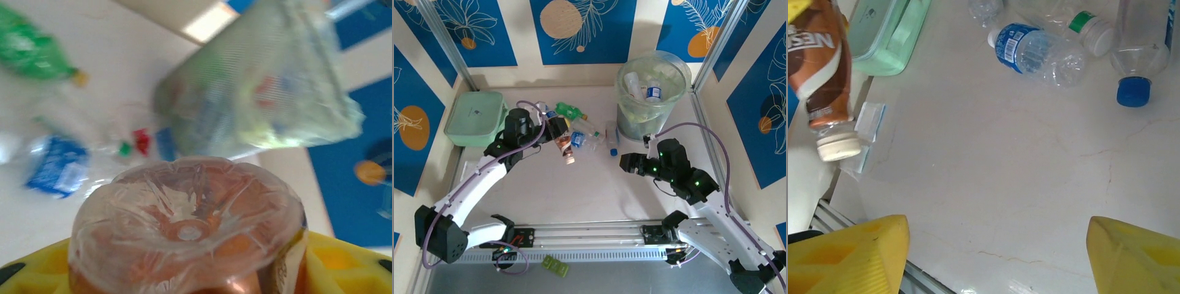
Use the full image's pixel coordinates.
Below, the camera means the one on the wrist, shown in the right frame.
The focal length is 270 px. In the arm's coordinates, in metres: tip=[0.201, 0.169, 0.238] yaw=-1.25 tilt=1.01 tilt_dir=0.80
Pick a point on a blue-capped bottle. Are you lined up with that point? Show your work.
Blue-capped bottle: pixel (1145, 32)
Going straight down, the gripper lands at: (1130, 237)
Error right in the image ≈ 0.055 m
Error up in the image ≈ 0.191 m
Image right, in the arm's axes = (cos(yaw), sin(yaw)) = (cos(-1.25), sin(-1.25)) = (0.315, -0.949)
Image up, in the arm's axes = (-sin(yaw), cos(yaw)) = (0.949, 0.315)
Move = error right * image right + error up * image up = 0.055 * (0.315, -0.949) + 0.191 * (0.949, 0.315) = (0.199, 0.008) m
Goal = tip + move = (0.201, 0.169) + (0.199, 0.008) = (0.400, 0.177) m
Distance to move = sqrt(0.199^2 + 0.008^2) = 0.199 m
Lined up (within 0.02 m)? 0.199 >= 0.02, so no
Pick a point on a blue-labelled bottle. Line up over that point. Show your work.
Blue-labelled bottle: pixel (1031, 51)
Going straight down, the gripper lands at: (1130, 237)
Error right in the image ≈ -0.069 m
Error up in the image ≈ 0.219 m
Image right, in the arm's axes = (cos(yaw), sin(yaw)) = (cos(-1.25), sin(-1.25)) = (0.315, -0.949)
Image up, in the arm's axes = (-sin(yaw), cos(yaw)) = (0.949, 0.315)
Move = error right * image right + error up * image up = -0.069 * (0.315, -0.949) + 0.219 * (0.949, 0.315) = (0.186, 0.134) m
Goal = tip + move = (0.201, 0.169) + (0.186, 0.134) = (0.387, 0.303) m
Distance to move = sqrt(0.186^2 + 0.134^2) = 0.229 m
Lined up before the move (within 0.02 m)? 0.229 >= 0.02, so no
